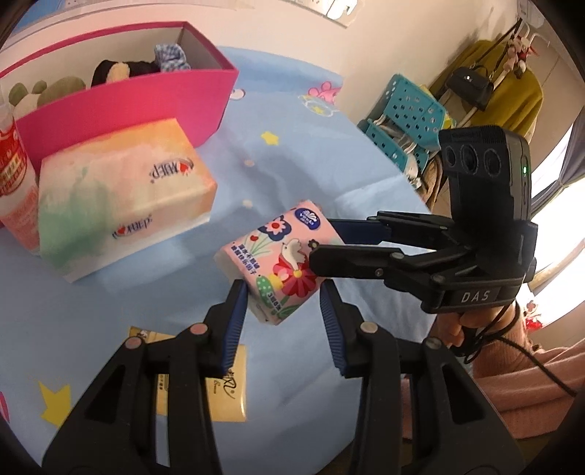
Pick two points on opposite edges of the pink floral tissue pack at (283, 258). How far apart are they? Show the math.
Real size ~ 5.1 cm
Endpoints: (261, 226), (311, 296)
Size in pixels = sqrt((311 - 261)**2 + (296 - 226)**2) = 86 px
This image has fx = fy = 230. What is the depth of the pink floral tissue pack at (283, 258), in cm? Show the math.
Depth = focal length * real size / size in pixels = 230 * 5.1 / 86 = 13.6 cm
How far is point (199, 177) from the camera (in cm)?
13.6
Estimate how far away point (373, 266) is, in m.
0.111
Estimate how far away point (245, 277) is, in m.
0.118
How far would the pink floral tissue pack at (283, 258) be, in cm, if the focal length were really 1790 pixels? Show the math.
Depth = focal length * real size / size in pixels = 1790 * 5.1 / 86 = 106.2 cm
